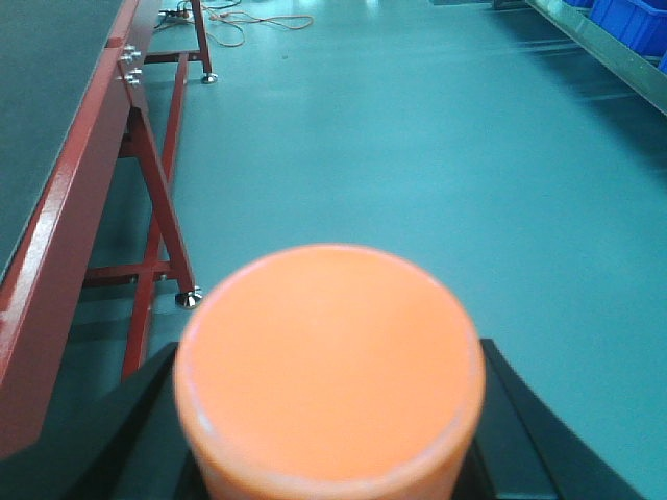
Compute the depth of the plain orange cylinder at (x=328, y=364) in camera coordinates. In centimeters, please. 8.2 cm.
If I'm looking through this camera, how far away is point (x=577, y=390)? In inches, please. 48.1 in.
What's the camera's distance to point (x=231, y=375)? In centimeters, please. 8.1 cm.
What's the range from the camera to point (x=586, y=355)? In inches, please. 50.8 in.
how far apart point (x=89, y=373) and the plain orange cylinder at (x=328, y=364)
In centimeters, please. 144.1 cm.
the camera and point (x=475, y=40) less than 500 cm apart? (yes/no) Yes.
